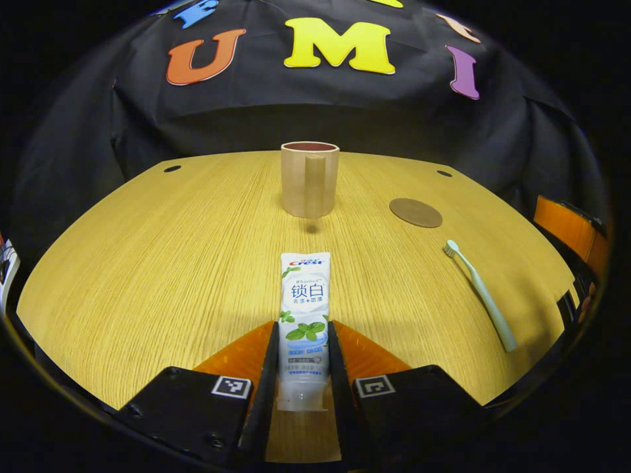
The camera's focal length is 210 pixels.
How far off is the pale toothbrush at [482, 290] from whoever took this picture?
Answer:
The depth is 15.1 centimeters.
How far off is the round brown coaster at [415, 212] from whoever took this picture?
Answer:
The depth is 28.3 centimeters.
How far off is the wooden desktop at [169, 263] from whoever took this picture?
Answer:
The depth is 17.1 centimeters.
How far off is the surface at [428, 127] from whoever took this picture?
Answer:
The depth is 53.6 centimeters.
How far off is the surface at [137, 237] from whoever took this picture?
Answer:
The depth is 19.9 centimeters.
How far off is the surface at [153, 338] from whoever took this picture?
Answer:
The depth is 10.5 centimeters.
